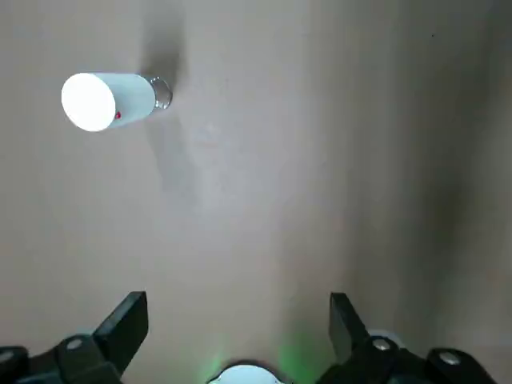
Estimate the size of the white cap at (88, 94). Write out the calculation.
Actual size: about 5.9 cm
Edge pixels: (88, 74), (88, 130)
Apparent size = 130 - 74 = 56 px
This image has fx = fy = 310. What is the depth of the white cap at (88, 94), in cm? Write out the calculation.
Distance from the camera = focal length * actual size / apparent size = 310 * 5.9 / 56 = 32.7 cm
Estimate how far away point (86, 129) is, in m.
0.336
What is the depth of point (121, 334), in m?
0.117
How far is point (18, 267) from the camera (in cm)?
63.3
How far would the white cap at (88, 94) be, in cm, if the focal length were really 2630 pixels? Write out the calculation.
Distance from the camera = focal length * actual size / apparent size = 2630 * 5.9 / 56 = 277.1 cm
